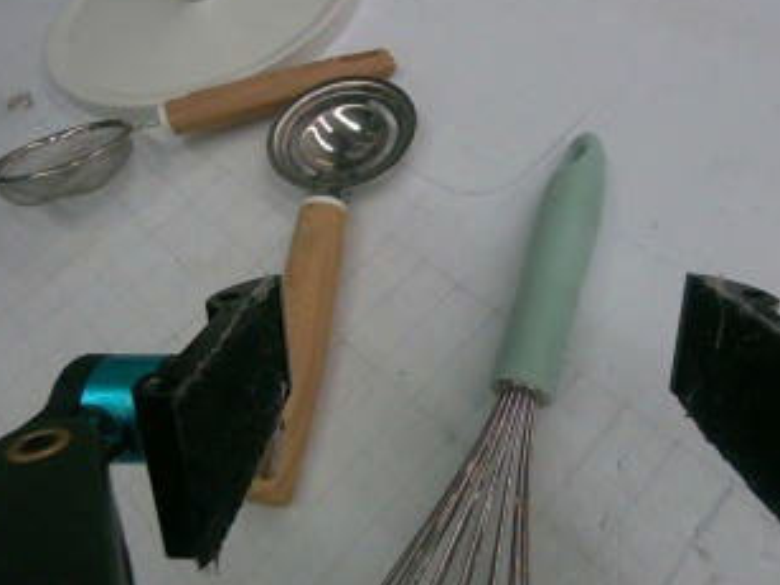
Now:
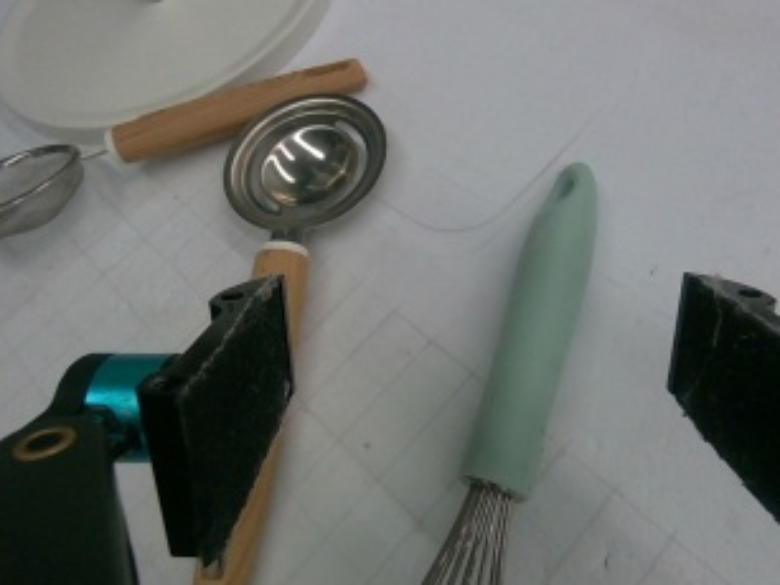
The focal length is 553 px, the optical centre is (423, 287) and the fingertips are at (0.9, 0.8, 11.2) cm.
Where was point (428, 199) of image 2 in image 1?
[452, 167]
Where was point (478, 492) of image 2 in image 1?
[507, 396]
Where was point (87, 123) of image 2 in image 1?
[138, 101]
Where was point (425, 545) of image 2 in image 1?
[456, 454]
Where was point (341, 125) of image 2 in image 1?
[373, 104]
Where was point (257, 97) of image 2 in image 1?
[298, 79]
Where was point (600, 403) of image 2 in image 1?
[611, 334]
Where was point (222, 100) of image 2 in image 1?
[265, 80]
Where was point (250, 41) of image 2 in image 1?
[287, 34]
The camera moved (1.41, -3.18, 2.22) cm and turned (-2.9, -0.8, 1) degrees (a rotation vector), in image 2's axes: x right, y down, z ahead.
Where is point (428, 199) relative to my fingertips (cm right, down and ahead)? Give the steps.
Match in image 1: (452, 167)
Lens distortion: small
With the camera's turn undone = (452, 167) rotated by (2.9, 0.8, -1) degrees = (458, 137)
Disparity in y = 137 - 199 = -62 px
Pixels from centre = 137 - 287 = -150 px
Depth = (focal length * move down - pixels from centre * move ahead) / disparity = (553 * (-3.18) - (-150) * 2.22) / (-62) = (-1758.54 - (-333)) / (-62) = -1425.54 / (-62) = 23.0 cm
Right of the camera = (x - centre x) * depth / focal length = (428 - 423) * 23.0 / 553 = 0.2 cm
Down from the camera = (y - centre y) * depth / focal length = (199 - 287) * 23.0 / 553 = -3.7 cm
From the fingertips = (right, down, depth) - fingertips = (0.2, -3.7, 23.0) - (0.9, 0.8, 11.2) = (-0.7, -4.5, 11.8) cm
Would the fingertips close on that exact spot? no
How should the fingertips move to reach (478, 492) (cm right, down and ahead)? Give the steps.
Match in image 1: (507, 396)
Lens distortion: small
With the camera's turn undone = (507, 396) rotated by (2.9, 0.8, -1) degrees = (516, 366)
Disparity in y = 366 - 492 = -126 px
Pixels from centre = 366 - 287 = 79 px
Depth = (focal length * move down - pixels from centre * move ahead) / disparity = (553 * (-3.18) - 79 * 2.22) / (-126) = (-1758.54 - 175.38) / (-126) = -1933.92 / (-126) = 15.3 cm
Right of the camera = (x - centre x) * depth / focal length = (478 - 423) * 15.3 / 553 = 1.5 cm
Down from the camera = (y - centre y) * depth / focal length = (492 - 287) * 15.3 / 553 = 5.7 cm
From the fingertips = (right, down, depth) - fingertips = (1.5, 5.7, 15.3) - (0.9, 0.8, 11.2) = (0.6, 4.9, 4.1) cm
Would the fingertips close on that exact spot? no
